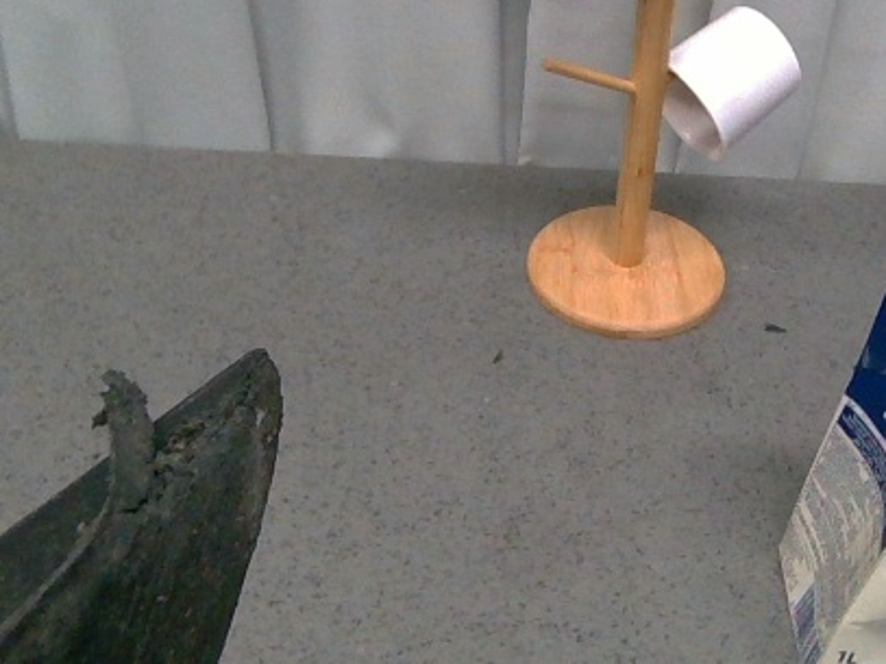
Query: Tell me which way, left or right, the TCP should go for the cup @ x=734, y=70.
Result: right
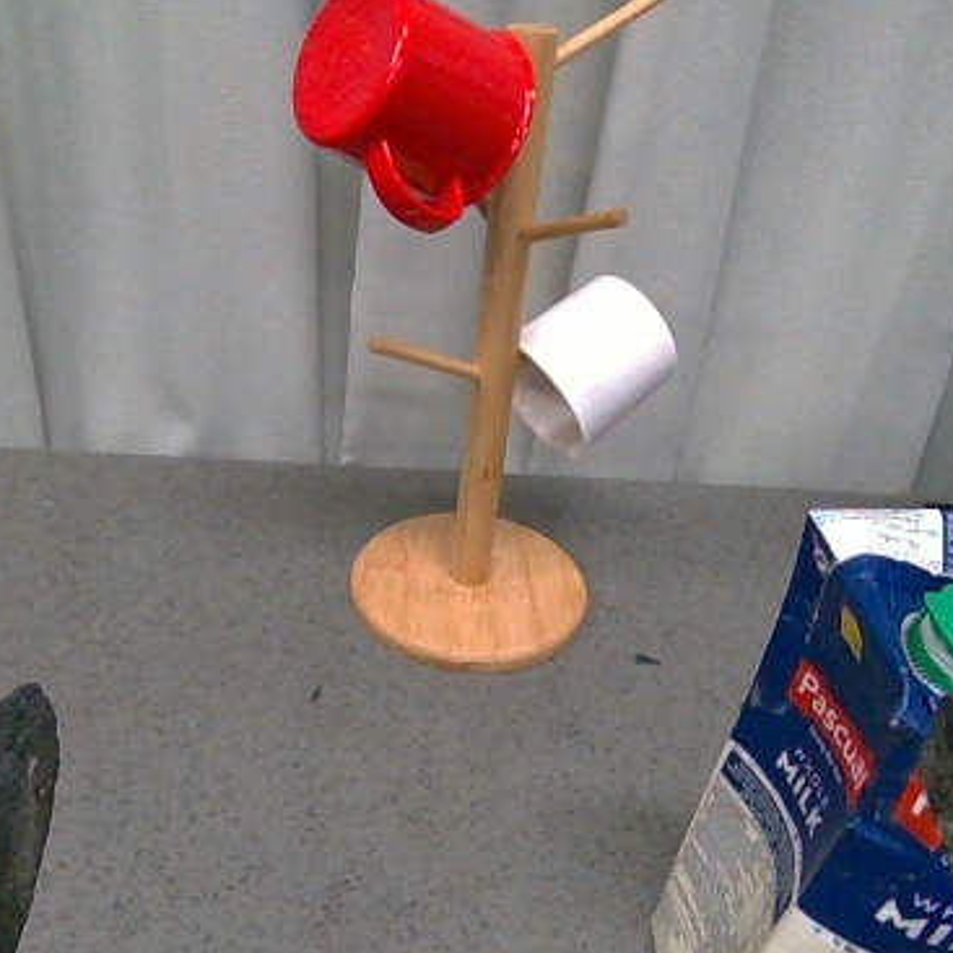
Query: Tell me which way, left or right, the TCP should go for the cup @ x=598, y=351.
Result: right
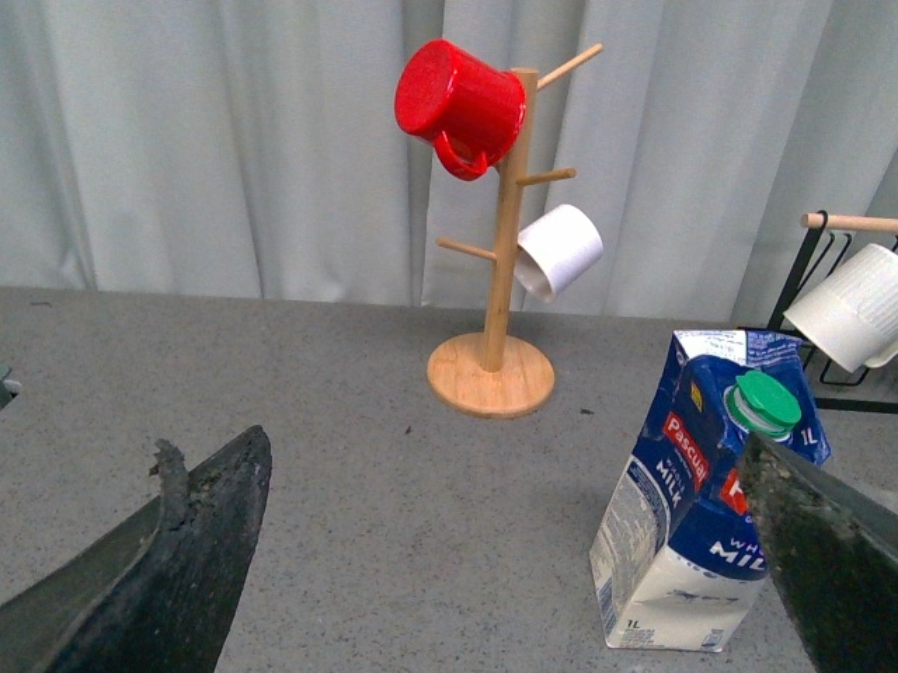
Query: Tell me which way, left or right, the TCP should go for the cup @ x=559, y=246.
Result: right
